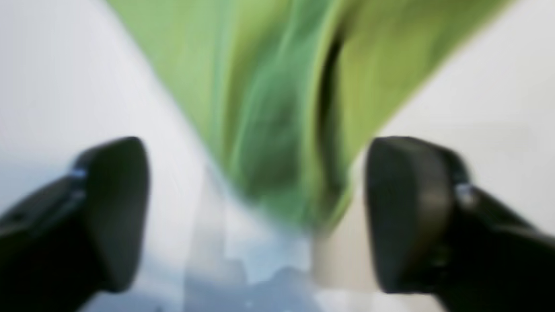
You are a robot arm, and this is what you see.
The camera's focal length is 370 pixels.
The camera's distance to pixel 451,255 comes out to 0.077 m.
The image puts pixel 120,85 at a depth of 0.179 m.
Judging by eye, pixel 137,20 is 0.164 m from the camera.
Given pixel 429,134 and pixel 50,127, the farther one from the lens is pixel 50,127.
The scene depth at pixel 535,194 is 0.135 m.
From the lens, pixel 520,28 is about 0.125 m away.
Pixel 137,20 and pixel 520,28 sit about 0.148 m from each other.
